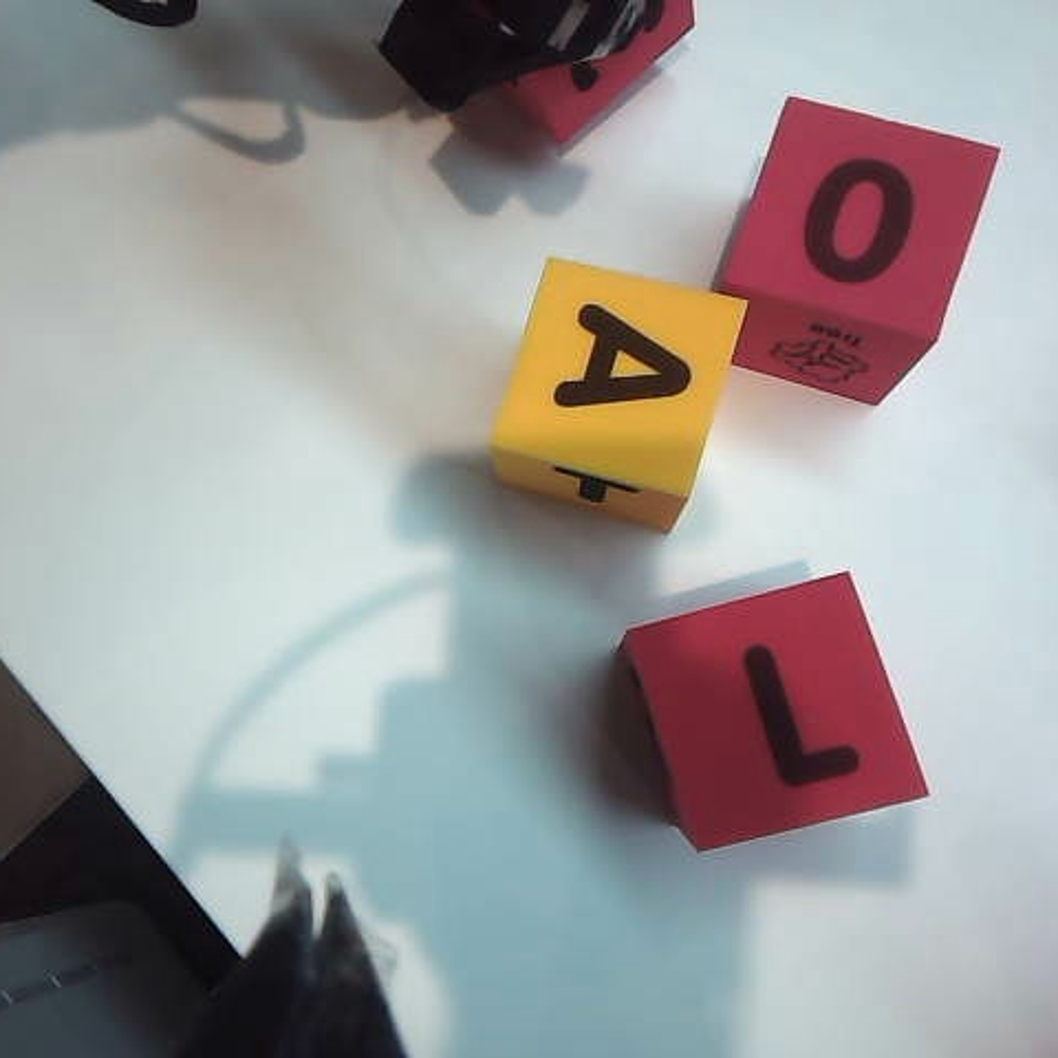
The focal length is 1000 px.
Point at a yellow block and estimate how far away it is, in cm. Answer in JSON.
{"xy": [624, 353], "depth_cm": 24.1}
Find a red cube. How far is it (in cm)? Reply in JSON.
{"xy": [772, 704], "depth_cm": 22.2}
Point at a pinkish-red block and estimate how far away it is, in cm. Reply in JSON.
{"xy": [845, 258], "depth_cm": 23.6}
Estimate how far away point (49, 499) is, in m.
0.315
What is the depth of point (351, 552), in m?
0.296
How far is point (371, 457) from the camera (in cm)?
30.0
